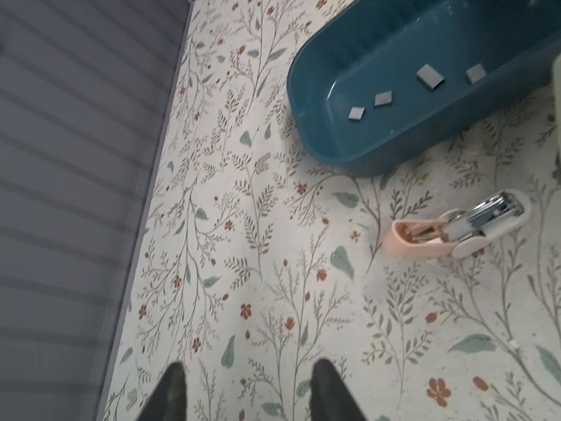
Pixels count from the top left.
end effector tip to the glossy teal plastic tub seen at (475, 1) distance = 41cm.
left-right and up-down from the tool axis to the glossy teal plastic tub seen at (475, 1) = 23cm right, 6cm up.
